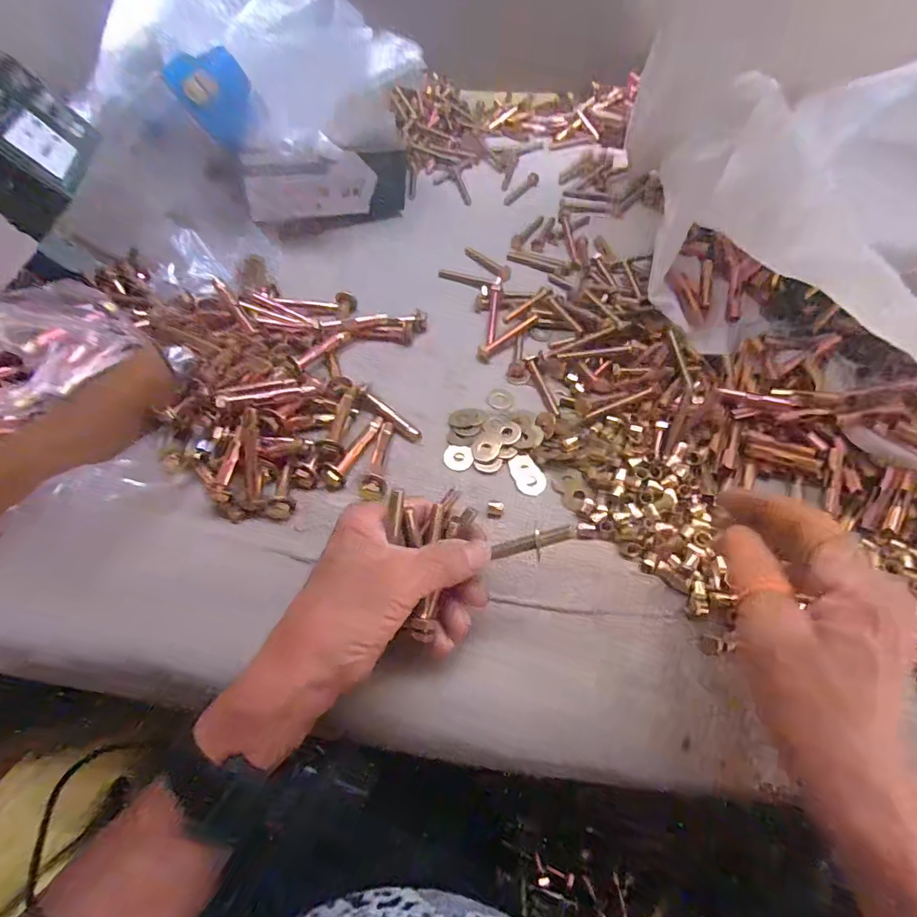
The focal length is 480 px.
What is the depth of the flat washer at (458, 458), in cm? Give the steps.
Endpoints: (442, 458), (473, 458)
Actual size ≈ 2.3 cm
Apparent size = 473 − 442 = 31 px
Distance = focal length × actual size / apparent size = 480 × 2.3 / 31 = 35.6 cm
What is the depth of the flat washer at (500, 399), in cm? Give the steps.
Endpoints: (486, 400), (514, 400)
Actual size ≈ 2.3 cm
Apparent size = 514 − 486 = 28 px
Distance = focal length × actual size / apparent size = 480 × 2.3 / 28 = 39.4 cm
